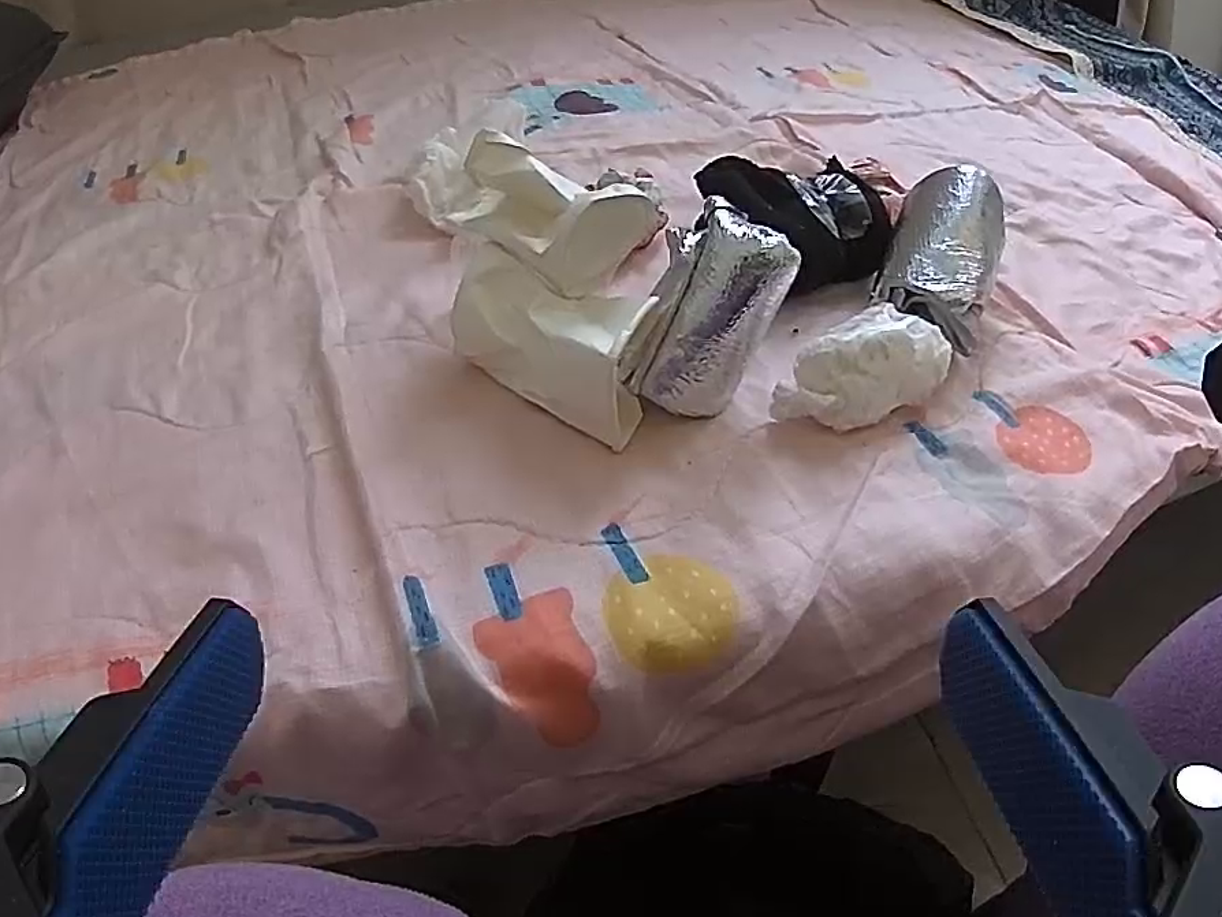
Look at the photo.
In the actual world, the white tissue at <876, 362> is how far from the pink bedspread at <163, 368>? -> 32.5 centimetres
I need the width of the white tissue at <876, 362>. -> 4.3 centimetres
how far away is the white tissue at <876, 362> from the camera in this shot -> 32.8 centimetres
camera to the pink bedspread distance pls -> 37.0 centimetres
